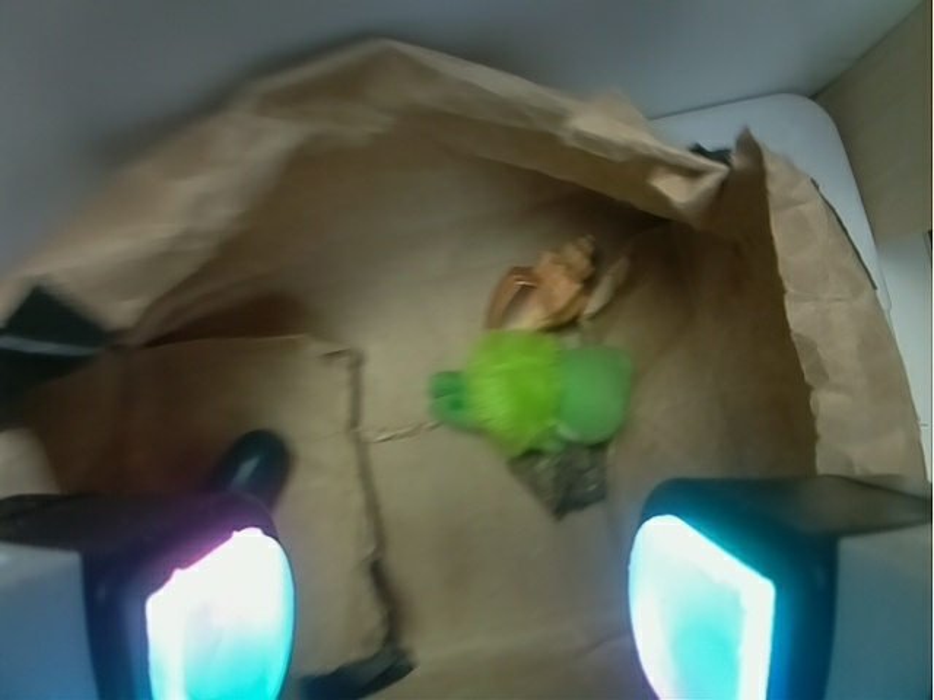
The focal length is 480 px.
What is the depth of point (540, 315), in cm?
19.0
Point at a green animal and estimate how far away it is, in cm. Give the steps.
Position in the image: (540, 394)
Edges: (431, 393), (629, 393)
Span in the image = 629 - 431 = 198 px
Physical span: about 7.4 cm
Distance from the camera = focal length * physical span / span in the image = 480 * 7.4 / 198 = 17.9 cm
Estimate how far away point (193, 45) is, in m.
0.11
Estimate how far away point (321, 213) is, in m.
0.18
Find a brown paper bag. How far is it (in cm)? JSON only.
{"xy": [368, 188], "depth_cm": 18.0}
